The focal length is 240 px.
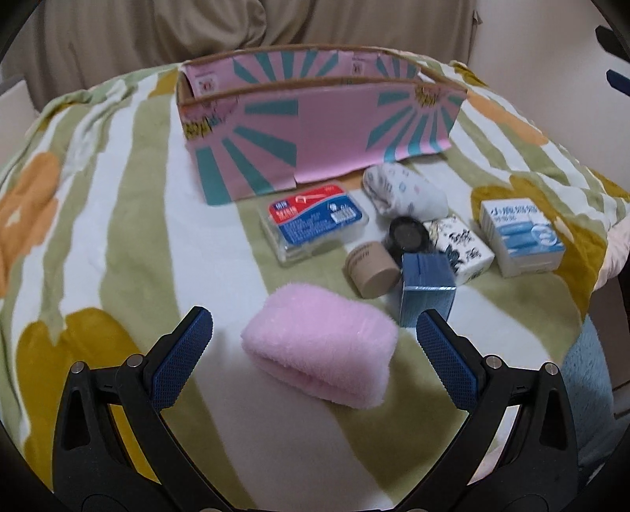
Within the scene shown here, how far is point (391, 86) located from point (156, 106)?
400mm

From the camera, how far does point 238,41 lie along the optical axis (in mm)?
579

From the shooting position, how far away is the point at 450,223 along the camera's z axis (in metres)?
0.192

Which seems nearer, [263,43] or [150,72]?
[150,72]

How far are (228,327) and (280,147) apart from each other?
0.142 meters

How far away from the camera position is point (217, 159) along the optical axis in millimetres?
169

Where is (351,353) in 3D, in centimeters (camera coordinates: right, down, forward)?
(1.7, 5.2, 10.3)

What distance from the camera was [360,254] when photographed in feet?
0.553

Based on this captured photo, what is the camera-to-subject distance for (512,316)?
135mm

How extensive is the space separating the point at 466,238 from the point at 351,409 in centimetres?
15.9

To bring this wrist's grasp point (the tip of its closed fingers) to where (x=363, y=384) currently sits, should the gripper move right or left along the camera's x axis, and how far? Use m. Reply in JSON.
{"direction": "right", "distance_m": 0.023}

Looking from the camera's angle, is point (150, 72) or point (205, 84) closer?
point (205, 84)

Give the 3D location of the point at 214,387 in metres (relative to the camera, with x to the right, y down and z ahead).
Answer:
(-0.060, 0.087, 0.115)

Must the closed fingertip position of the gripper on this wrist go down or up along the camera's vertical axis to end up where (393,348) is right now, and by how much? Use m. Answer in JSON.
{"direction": "down", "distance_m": 0.021}

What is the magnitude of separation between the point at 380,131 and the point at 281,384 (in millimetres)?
231

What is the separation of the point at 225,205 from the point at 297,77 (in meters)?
0.220

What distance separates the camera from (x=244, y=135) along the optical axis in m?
0.163

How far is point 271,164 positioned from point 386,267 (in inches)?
4.90

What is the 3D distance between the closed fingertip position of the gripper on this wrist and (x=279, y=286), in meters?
0.048

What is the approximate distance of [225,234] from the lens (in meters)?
0.193

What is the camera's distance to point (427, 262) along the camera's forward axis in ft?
0.495

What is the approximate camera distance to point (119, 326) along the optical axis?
123mm

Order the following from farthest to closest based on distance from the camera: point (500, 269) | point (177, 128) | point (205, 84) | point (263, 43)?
point (263, 43), point (177, 128), point (205, 84), point (500, 269)

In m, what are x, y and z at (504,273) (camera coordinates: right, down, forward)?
(0.158, 0.027, 0.157)

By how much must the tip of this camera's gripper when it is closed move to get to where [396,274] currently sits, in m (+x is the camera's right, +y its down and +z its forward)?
(0.057, -0.012, 0.031)

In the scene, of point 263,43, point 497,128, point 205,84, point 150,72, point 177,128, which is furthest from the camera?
point 263,43

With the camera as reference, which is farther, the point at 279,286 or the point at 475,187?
the point at 475,187
